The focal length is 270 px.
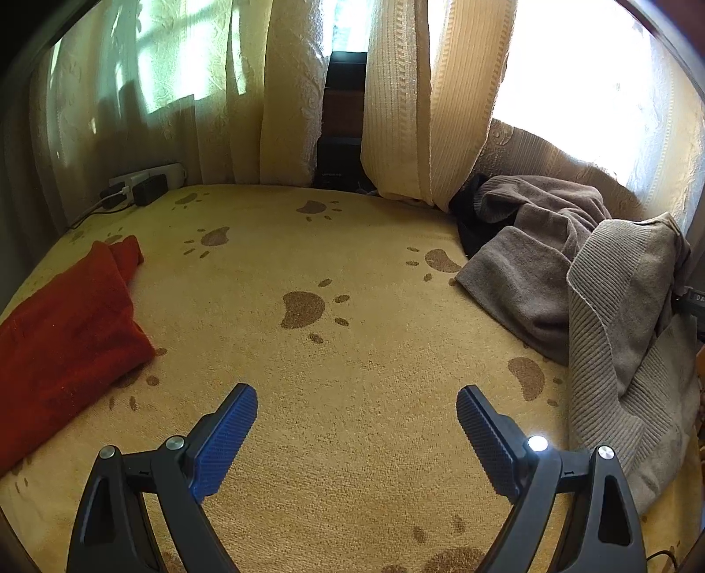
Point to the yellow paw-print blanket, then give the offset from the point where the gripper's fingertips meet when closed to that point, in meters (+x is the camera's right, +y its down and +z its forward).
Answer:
[352, 352], offset (-0.002, -0.005, 0.064)

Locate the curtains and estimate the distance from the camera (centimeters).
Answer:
(396,97), 22.5 centimeters

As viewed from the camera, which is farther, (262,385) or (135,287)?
(135,287)

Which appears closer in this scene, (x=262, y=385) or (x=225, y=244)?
(x=262, y=385)

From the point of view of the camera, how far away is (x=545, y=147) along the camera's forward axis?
11.63 inches

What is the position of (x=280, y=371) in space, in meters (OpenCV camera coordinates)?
(-0.051, 0.041, 0.177)

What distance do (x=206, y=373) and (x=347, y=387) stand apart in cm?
10.0

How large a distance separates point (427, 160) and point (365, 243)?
12.6 centimetres

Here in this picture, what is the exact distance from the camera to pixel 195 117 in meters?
0.29

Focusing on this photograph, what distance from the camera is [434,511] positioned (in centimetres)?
11.7

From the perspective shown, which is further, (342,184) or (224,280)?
(342,184)

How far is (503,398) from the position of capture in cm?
17.4

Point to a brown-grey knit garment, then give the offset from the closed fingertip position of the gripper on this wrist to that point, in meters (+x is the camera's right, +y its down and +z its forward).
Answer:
[528, 273], offset (0.172, -0.072, 0.099)

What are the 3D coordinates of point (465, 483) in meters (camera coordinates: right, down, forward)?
(0.065, 0.102, 0.128)

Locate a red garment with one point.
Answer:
(66, 334)

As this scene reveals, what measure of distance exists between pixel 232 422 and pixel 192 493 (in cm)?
3.6

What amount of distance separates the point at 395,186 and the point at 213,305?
256 millimetres

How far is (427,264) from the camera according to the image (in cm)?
27.8

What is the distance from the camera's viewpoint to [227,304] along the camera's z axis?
21.4 cm

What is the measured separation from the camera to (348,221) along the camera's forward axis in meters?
0.33

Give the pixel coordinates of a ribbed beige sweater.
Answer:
(617,344)

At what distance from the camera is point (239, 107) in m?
0.28
